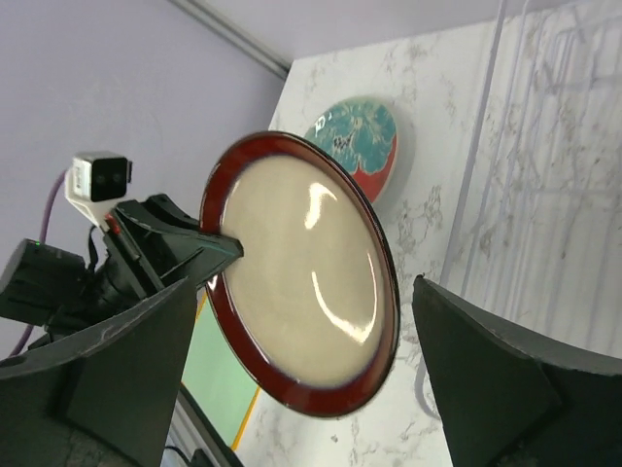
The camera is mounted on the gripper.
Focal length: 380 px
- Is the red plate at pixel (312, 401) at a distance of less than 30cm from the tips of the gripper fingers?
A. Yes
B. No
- A. Yes
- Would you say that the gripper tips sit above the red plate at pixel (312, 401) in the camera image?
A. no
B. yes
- B. yes
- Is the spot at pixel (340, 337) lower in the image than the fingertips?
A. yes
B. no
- A. yes
